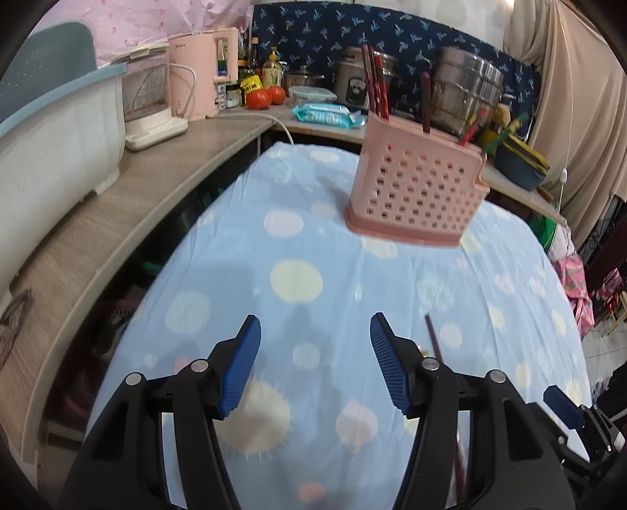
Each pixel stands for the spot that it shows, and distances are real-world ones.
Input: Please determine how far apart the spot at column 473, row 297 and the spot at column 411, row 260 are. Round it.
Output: About 10 cm
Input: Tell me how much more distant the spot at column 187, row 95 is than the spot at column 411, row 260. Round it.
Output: About 14 cm
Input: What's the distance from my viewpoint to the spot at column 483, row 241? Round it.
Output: About 35 cm
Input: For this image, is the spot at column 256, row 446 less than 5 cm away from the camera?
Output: No
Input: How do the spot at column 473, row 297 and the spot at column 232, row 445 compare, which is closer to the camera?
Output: The spot at column 232, row 445
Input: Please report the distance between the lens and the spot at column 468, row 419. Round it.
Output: About 15 cm
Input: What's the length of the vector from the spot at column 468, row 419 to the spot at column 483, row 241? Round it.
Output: About 31 cm
